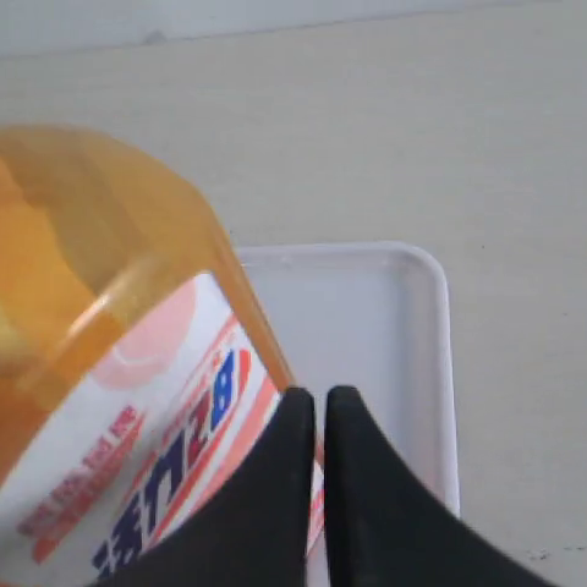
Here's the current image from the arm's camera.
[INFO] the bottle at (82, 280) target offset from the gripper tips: 4.0 cm left, 3.5 cm up, 0.7 cm back.
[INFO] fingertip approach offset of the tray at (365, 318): 19.8 cm.
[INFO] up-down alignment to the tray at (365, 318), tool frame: 6.9 cm down.
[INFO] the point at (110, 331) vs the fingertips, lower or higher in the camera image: Higher.
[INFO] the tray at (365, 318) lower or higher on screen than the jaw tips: Higher.
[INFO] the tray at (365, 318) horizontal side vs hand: Right.
